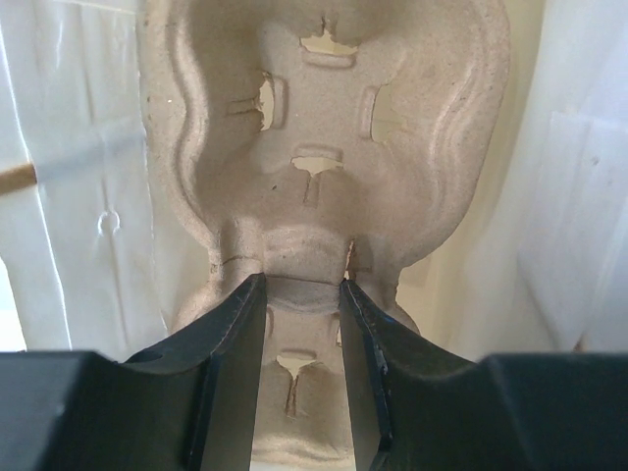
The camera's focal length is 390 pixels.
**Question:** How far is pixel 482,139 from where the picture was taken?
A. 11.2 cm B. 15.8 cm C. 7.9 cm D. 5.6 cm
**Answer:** A

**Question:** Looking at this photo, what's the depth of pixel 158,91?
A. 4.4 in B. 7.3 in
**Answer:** A

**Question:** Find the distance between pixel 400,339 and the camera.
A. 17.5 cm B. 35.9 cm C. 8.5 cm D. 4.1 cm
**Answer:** C

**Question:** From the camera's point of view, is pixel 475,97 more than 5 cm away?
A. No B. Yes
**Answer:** B

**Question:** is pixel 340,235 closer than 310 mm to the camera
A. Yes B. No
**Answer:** A

